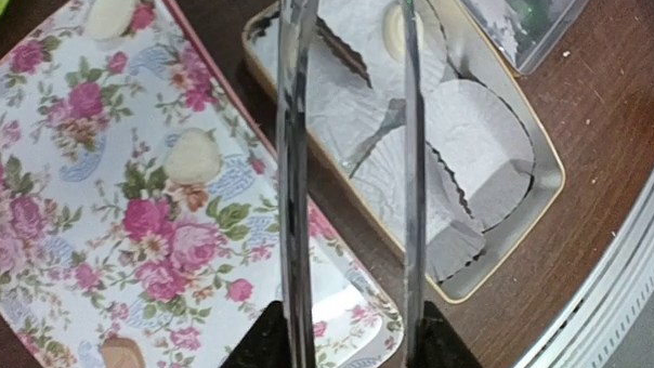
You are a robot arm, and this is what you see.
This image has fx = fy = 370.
Hit the round white sweet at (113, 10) from its right side, as seen in the image: would it move toward the picture's middle?
=> no
Suppose the robot wants the round white sweet dead centre in its view. Should it rotate the camera right or left?
=> left
